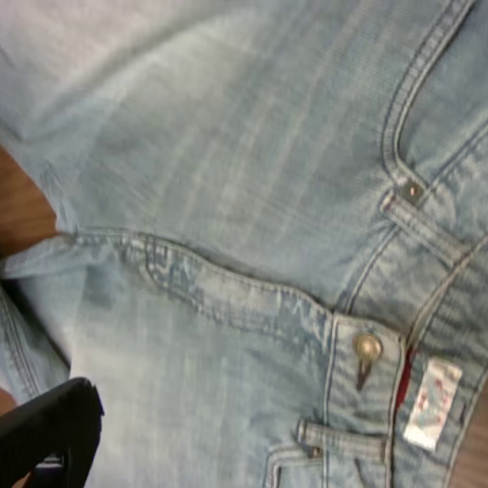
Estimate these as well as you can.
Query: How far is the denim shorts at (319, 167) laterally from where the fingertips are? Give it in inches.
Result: Probably 0.3 inches to the right.
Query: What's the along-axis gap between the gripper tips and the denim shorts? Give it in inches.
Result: 7.4 inches along the approach axis.
